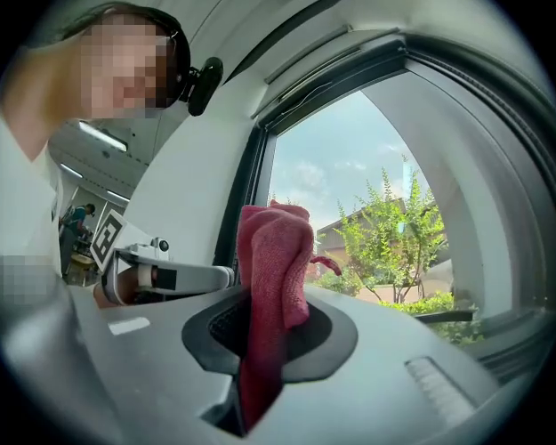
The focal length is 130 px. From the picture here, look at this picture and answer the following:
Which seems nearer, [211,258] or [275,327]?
[275,327]

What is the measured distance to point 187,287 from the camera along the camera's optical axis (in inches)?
4.21

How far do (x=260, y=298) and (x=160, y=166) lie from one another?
0.38 metres

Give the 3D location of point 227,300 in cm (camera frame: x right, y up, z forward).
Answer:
(-3.0, -4.7, 7.2)

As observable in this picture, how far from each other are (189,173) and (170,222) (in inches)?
5.55

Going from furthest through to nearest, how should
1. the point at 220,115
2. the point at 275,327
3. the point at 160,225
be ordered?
the point at 220,115 > the point at 160,225 > the point at 275,327

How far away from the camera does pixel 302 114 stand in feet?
1.60

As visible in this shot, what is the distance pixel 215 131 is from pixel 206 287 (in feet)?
1.64

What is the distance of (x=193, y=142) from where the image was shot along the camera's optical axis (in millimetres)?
331

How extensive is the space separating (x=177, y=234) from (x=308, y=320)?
327mm

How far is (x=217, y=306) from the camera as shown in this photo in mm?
65

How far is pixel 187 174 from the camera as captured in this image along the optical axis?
31.1 centimetres

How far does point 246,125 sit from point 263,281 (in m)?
0.66

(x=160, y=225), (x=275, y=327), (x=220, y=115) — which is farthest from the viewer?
(x=220, y=115)

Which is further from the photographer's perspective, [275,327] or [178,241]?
[178,241]

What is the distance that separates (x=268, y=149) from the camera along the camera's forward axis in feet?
1.72

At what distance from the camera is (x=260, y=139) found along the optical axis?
0.51 metres

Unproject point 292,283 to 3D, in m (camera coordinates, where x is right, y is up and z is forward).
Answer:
(0.009, -0.037, 0.078)

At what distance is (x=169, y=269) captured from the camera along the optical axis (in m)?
0.10

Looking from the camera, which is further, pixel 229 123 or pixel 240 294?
pixel 229 123

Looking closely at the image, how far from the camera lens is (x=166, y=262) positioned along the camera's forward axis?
0.324ft

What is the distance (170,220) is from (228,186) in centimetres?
20.0

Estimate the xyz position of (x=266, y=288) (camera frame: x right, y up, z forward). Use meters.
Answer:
(-0.007, -0.042, 0.080)
